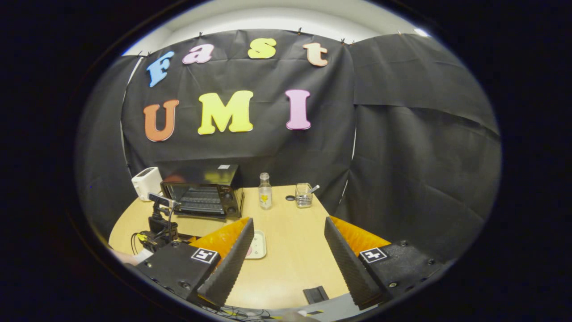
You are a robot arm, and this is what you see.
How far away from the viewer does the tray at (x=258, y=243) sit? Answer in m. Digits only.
0.426
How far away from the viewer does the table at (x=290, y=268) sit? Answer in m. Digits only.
0.324
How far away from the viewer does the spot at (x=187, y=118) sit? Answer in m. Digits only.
0.704
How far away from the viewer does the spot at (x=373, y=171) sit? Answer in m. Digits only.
0.811
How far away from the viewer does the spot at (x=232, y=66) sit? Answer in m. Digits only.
0.681
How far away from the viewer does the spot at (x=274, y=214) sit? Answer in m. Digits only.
0.607
